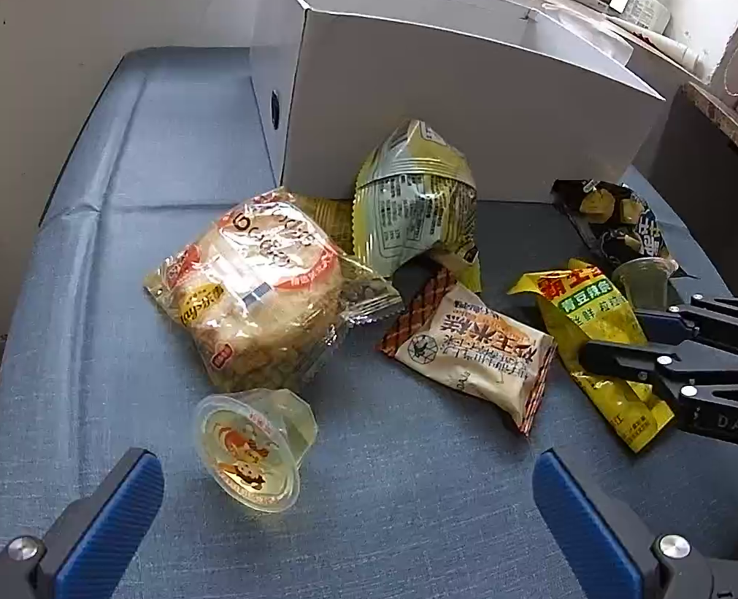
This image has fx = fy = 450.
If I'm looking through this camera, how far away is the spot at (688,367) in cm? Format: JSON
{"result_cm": 17.3}
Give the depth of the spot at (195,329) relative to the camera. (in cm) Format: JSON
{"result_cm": 17.8}
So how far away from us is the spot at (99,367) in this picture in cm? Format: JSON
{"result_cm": 17.2}
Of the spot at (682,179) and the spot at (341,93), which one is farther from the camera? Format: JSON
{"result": "spot at (682,179)"}
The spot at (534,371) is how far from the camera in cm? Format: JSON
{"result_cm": 20.3}
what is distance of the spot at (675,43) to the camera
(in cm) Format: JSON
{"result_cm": 59.4}
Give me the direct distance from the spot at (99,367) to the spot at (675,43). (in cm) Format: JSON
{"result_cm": 96.6}
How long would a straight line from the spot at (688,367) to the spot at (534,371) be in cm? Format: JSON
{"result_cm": 7.9}
